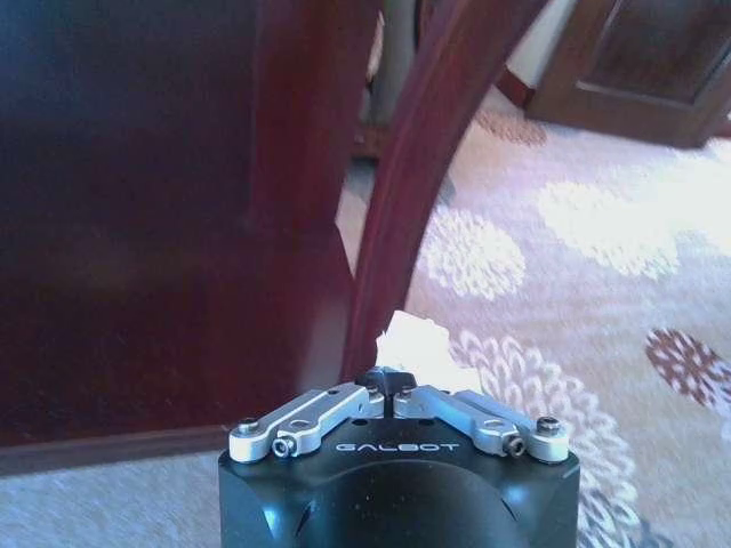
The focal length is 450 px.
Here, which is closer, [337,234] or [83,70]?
[83,70]

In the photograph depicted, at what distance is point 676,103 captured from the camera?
1.823 meters

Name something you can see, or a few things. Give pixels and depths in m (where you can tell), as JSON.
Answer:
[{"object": "white scrap", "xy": [425, 353]}, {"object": "curved table leg", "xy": [427, 161], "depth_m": 0.455}]

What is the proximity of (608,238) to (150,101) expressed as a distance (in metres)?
1.231

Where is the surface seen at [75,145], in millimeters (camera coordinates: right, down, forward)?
(-439, -203, 682)

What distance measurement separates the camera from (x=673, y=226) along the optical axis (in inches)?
56.86

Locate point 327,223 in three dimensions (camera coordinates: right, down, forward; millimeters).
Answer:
(-69, -112, 928)

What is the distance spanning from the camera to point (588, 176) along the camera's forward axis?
1575 mm

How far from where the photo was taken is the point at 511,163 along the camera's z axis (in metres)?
1.513

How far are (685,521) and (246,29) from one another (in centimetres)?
104.3

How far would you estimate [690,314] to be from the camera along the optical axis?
1.128 meters

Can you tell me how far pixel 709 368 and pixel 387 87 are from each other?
979 millimetres

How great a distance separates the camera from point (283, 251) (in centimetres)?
87.6

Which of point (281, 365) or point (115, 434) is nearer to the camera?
point (115, 434)

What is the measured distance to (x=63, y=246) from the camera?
2.477 ft

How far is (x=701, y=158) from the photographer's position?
1.951m

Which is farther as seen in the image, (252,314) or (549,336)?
(549,336)

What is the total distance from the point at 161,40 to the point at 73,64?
0.415 ft
